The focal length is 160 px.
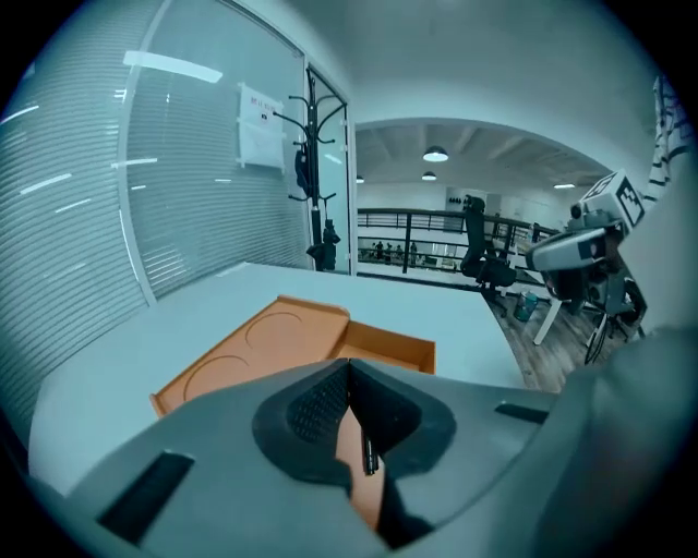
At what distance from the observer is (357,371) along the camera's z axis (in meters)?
0.092

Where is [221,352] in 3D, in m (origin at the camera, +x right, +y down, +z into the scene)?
(-0.164, 0.095, 0.176)

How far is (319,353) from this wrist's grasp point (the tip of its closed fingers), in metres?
0.095

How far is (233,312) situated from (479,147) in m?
4.798

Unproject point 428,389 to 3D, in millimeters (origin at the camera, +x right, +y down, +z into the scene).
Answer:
(35, 48, 60)

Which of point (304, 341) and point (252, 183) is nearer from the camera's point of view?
point (304, 341)

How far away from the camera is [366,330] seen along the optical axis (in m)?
0.247

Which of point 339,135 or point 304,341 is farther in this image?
point 339,135

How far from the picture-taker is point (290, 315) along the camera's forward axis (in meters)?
0.254

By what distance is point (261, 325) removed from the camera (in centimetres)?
23.0

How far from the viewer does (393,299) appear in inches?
16.76

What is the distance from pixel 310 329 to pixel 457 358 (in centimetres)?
24.6

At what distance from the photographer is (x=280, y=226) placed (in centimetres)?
100.3

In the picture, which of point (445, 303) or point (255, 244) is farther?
point (255, 244)

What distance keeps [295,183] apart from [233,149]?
479mm

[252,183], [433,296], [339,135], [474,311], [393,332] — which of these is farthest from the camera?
[339,135]

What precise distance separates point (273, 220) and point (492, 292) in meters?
2.215

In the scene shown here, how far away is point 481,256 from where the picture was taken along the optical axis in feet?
4.485

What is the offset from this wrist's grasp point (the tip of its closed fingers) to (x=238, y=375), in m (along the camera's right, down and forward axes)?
(-0.130, 0.054, 0.041)

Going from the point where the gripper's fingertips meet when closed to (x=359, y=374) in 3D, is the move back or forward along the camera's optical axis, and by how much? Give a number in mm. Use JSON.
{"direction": "back", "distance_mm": 20}

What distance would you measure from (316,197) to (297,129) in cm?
62.4

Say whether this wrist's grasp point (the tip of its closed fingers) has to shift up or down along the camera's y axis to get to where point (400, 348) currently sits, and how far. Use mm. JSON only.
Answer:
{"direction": "down", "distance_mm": 50}

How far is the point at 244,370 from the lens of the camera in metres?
0.158

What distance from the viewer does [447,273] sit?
2.304 m

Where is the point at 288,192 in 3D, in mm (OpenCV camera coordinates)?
(-394, -590, 1000)

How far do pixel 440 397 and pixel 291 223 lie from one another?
1206 mm

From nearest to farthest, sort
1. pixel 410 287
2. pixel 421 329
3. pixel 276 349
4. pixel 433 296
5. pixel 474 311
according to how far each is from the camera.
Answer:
1. pixel 276 349
2. pixel 421 329
3. pixel 474 311
4. pixel 433 296
5. pixel 410 287
